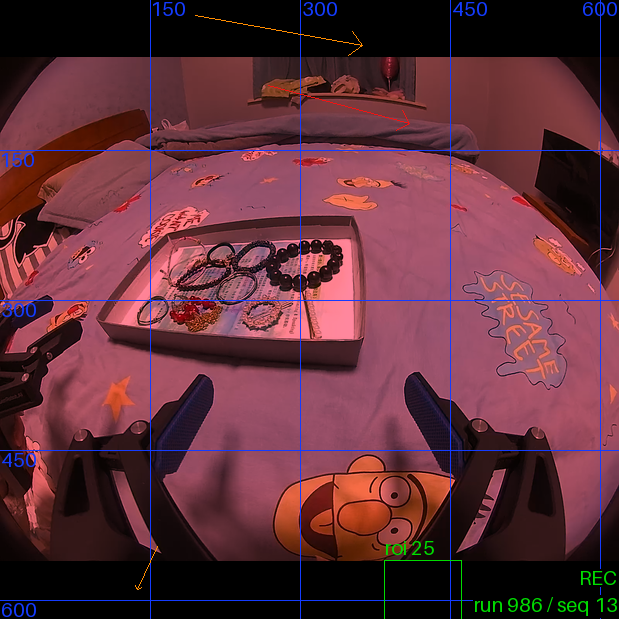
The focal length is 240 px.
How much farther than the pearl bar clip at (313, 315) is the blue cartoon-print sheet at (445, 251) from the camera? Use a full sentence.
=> Taking the pearl bar clip at (313, 315) as the reference, the blue cartoon-print sheet at (445, 251) is farther away by 0.057 m.
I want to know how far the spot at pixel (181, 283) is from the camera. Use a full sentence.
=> Relative to the camera, the spot at pixel (181, 283) sits at a depth of 0.277 m.
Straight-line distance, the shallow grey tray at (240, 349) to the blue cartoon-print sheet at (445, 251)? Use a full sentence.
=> Between the shallow grey tray at (240, 349) and the blue cartoon-print sheet at (445, 251), the distance is 0.279 m.
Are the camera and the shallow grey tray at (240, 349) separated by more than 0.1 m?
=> yes
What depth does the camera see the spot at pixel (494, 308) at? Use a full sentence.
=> In this image, the depth of the spot at pixel (494, 308) is roughly 0.200 m.
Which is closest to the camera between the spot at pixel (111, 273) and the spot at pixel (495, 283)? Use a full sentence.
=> Looking at the spot at pixel (111, 273) and the spot at pixel (495, 283), the camera sits closer to the spot at pixel (495, 283).
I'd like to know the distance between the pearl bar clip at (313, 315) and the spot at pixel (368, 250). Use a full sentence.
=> distance from the pearl bar clip at (313, 315) to the spot at pixel (368, 250) is roughly 0.123 m
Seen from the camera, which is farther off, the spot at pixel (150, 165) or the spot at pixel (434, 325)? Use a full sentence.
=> For the spot at pixel (150, 165) versus the spot at pixel (434, 325), the deeper object is the spot at pixel (150, 165).
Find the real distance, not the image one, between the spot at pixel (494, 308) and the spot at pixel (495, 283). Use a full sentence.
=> The spot at pixel (495, 283) lies at a distance from the spot at pixel (494, 308) of about 0.046 m.
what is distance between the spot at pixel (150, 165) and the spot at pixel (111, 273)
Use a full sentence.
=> distance from the spot at pixel (150, 165) to the spot at pixel (111, 273) is roughly 0.889 m
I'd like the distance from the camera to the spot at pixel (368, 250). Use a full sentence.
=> The distance between the lens and the spot at pixel (368, 250) is 0.279 m.
